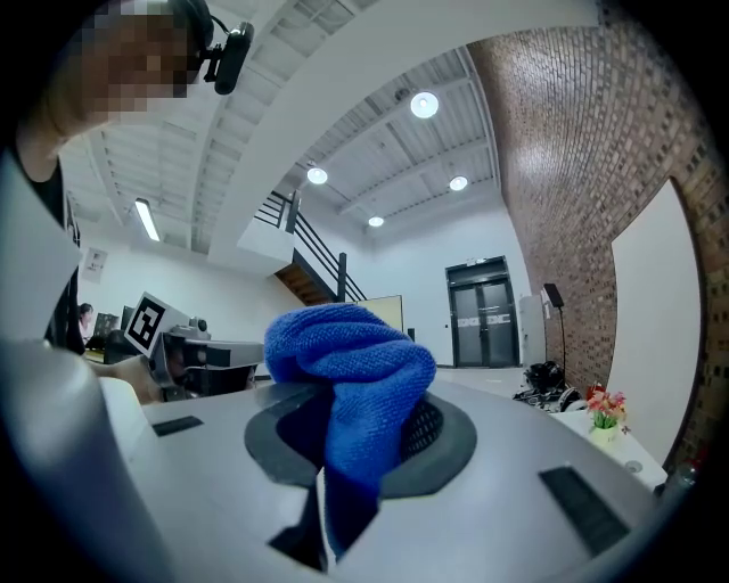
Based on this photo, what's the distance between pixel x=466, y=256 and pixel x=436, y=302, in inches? 70.7 inches
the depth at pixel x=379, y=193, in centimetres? 554.5 centimetres
